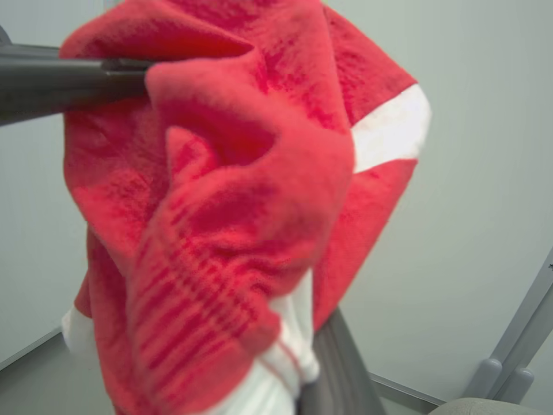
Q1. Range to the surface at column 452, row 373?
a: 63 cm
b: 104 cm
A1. a

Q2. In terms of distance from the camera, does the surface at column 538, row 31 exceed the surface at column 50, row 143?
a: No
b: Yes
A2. a

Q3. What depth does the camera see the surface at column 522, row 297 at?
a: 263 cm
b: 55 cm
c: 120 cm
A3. b

